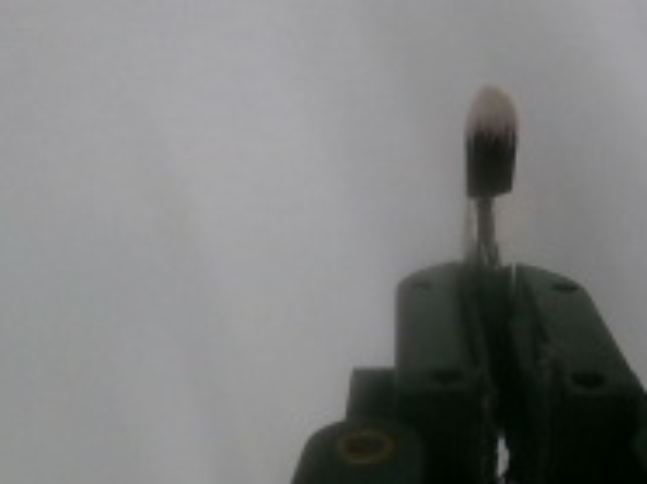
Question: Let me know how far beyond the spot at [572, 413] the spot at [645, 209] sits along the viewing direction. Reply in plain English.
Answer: How much farther the spot at [645, 209] is than the spot at [572, 413] from the camera: 14.4cm.

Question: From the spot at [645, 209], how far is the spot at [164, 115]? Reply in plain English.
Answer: The spot at [645, 209] and the spot at [164, 115] are 14.1cm apart.

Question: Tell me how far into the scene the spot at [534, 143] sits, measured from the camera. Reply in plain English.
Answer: The spot at [534, 143] sits 21.8cm from the camera.

